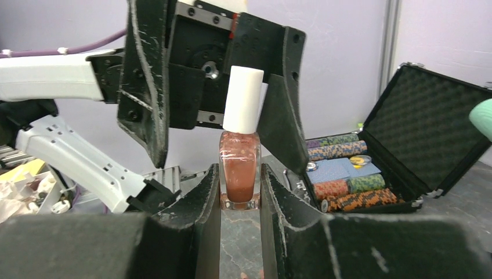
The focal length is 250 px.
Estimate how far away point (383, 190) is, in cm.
50.0
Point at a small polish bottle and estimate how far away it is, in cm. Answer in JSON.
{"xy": [239, 171], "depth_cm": 11.7}
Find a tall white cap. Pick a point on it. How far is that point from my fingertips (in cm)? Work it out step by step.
Where the fingertips would meet: pixel (242, 168), depth: about 15.0 cm
Tall white cap: pixel (242, 99), depth: about 11.7 cm
Forward = object depth - fingertip depth = 11.7 - 15.0 = -3.3 cm
Right of the fingertips: about 0.1 cm
Down from the fingertips: about -3.6 cm
Total distance = sqrt(forward^2 + right^2 + down^2) = sqrt((-3.3)^2 + 0.1^2 + (-3.6)^2) = 4.9 cm
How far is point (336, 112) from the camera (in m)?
0.86
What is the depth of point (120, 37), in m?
0.59
